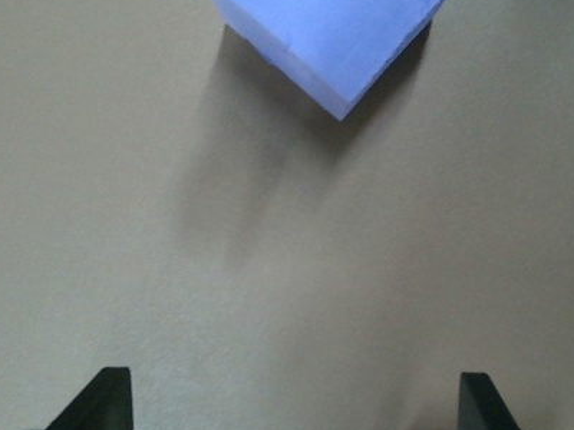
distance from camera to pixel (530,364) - 235 millimeters.
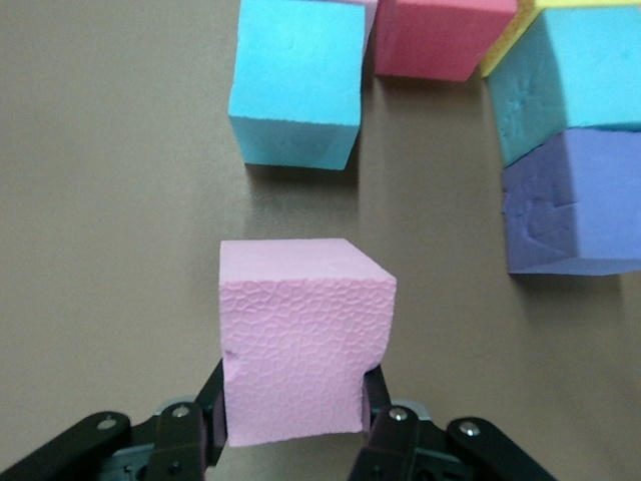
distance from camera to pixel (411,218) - 228 millimeters.
